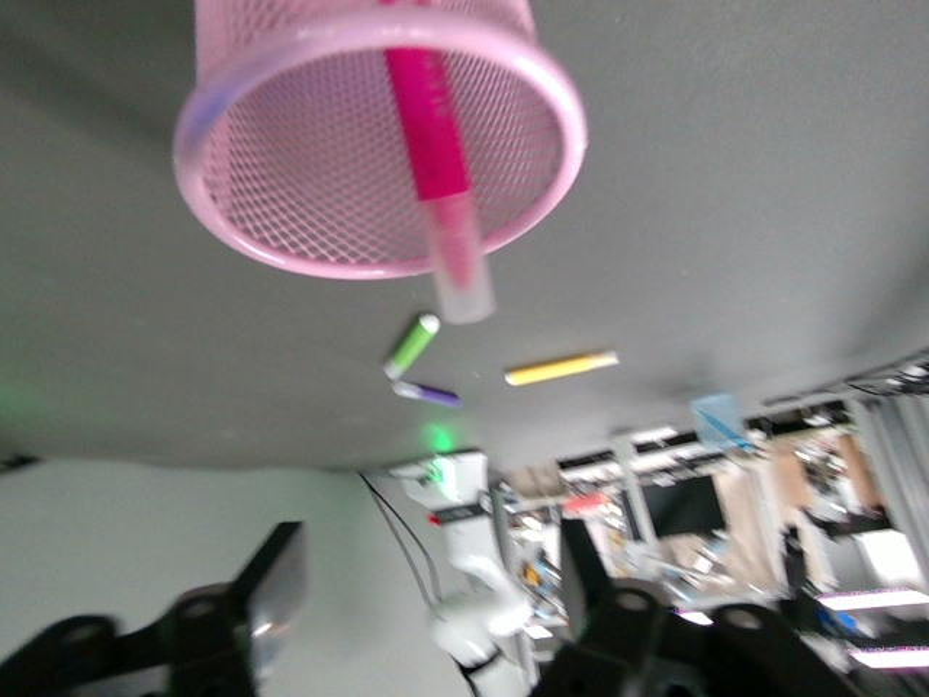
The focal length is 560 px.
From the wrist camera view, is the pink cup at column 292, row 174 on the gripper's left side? yes
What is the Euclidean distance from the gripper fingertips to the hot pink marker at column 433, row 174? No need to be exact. 11 centimeters
